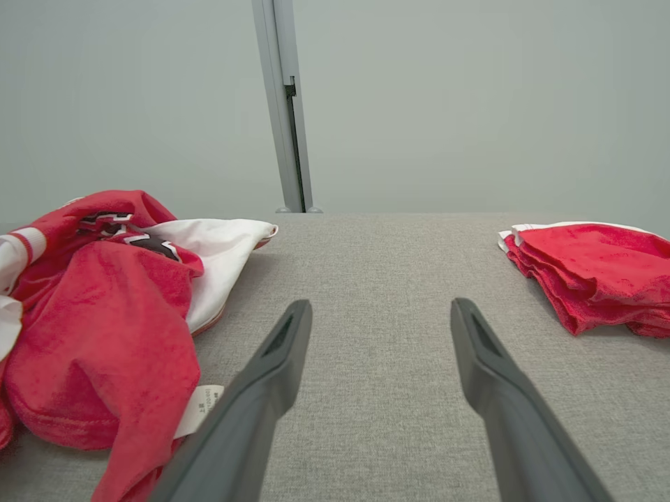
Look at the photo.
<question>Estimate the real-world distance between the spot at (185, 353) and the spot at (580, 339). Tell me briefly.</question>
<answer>The distance separating the spot at (185, 353) and the spot at (580, 339) is roughly 25.4 centimetres.</answer>
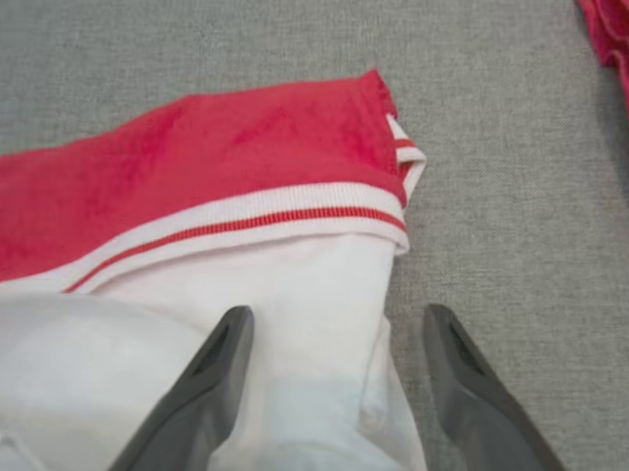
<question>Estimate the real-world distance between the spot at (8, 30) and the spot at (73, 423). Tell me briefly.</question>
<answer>The distance separating the spot at (8, 30) and the spot at (73, 423) is roughly 17.7 centimetres.</answer>
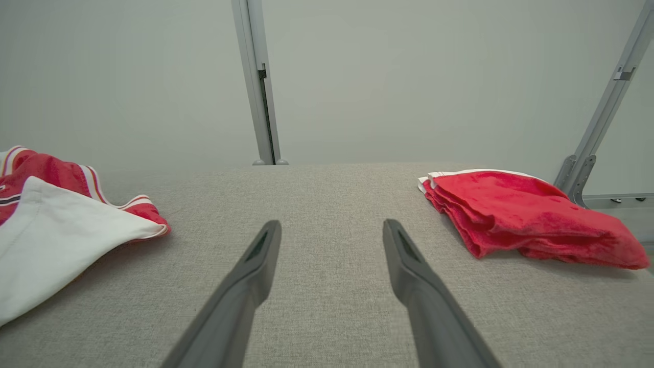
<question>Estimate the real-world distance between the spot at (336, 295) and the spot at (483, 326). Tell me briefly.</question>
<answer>The distance separating the spot at (336, 295) and the spot at (483, 326) is roughly 11.2 centimetres.</answer>
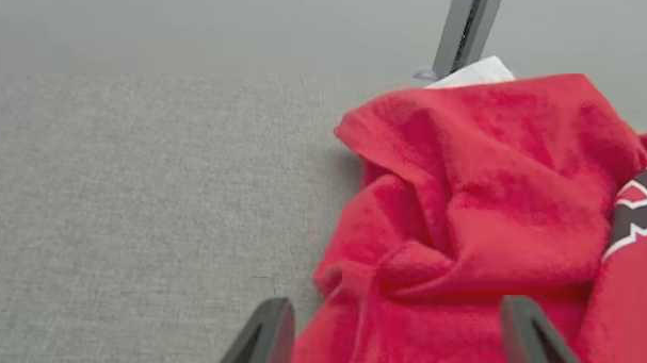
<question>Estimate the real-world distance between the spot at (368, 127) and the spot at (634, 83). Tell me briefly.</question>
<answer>The distance separating the spot at (368, 127) and the spot at (634, 83) is roughly 72.4 centimetres.</answer>
